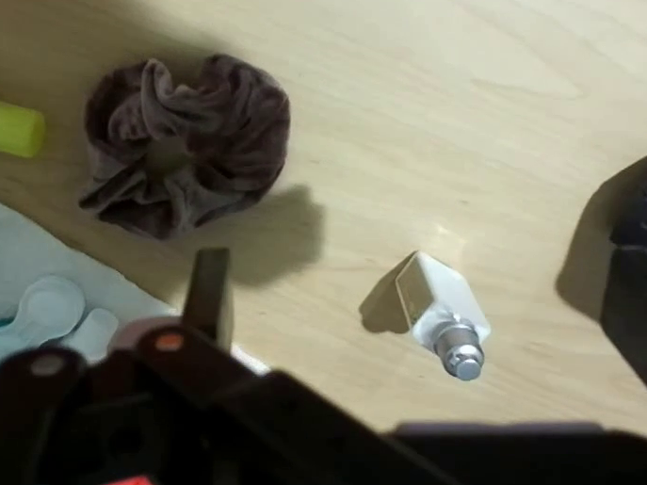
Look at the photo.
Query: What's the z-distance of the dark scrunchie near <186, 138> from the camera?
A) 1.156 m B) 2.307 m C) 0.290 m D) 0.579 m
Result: C
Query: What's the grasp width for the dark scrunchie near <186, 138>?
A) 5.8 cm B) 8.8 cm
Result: B
